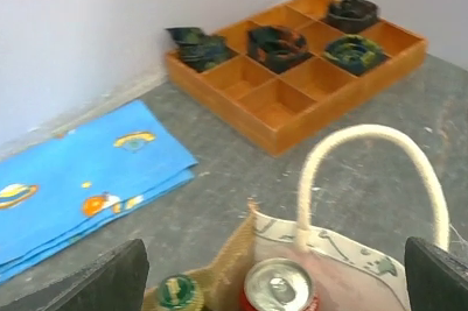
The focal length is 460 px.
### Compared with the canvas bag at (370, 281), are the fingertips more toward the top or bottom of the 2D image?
top

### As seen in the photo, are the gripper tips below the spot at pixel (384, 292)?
no

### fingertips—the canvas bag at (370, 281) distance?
231 millimeters

